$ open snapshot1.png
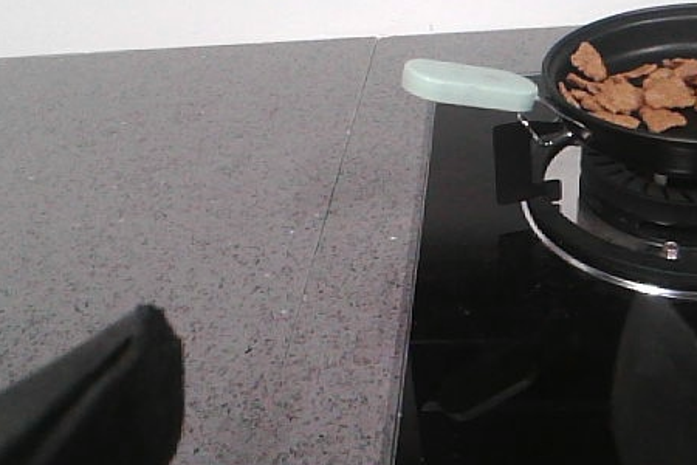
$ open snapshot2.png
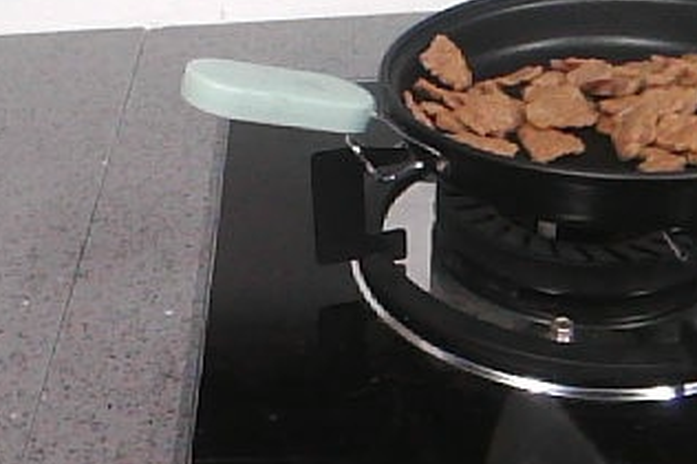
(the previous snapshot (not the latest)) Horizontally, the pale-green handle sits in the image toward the right.
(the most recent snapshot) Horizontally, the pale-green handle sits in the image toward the left.
